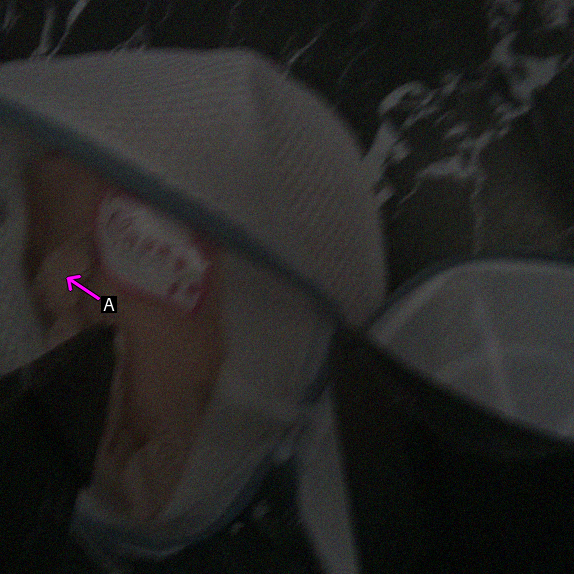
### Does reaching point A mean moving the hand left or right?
left

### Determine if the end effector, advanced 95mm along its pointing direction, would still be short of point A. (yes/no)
No.

